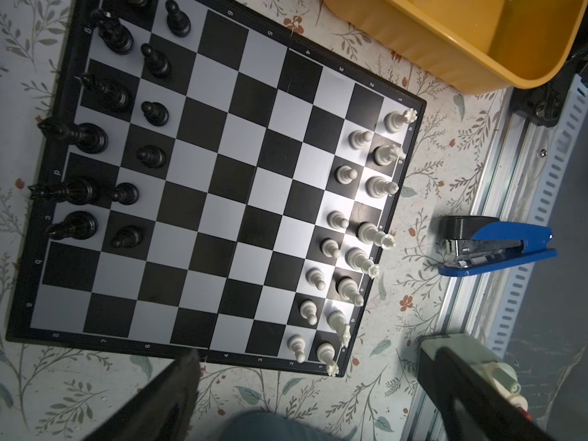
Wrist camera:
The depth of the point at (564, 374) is 0.35 m.
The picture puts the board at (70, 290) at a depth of 0.21 m.
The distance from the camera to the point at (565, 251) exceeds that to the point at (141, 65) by 0.12 m.
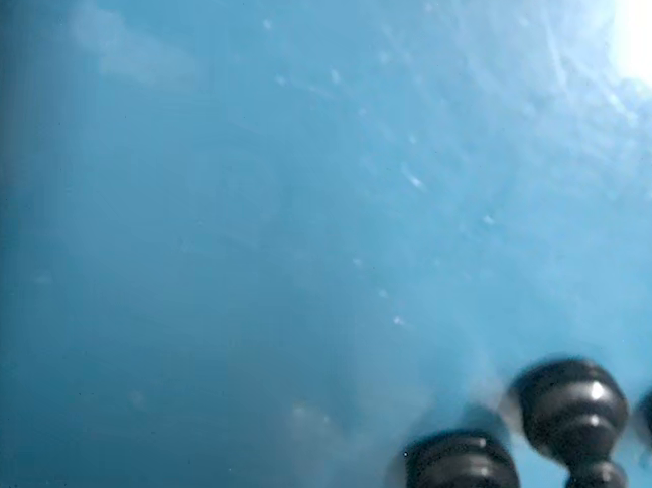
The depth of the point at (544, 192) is 0.08 m.
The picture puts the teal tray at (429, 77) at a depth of 0.08 m.
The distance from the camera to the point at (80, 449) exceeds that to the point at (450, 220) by 0.02 m.
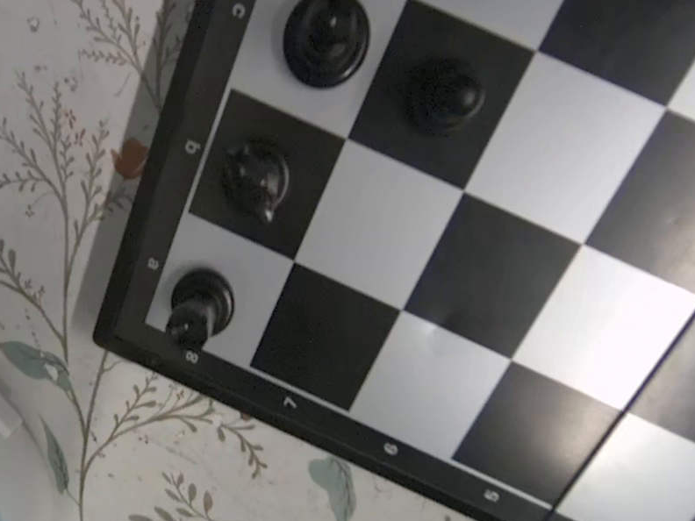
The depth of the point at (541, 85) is 0.16 m.
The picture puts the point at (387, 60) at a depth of 0.16 m.
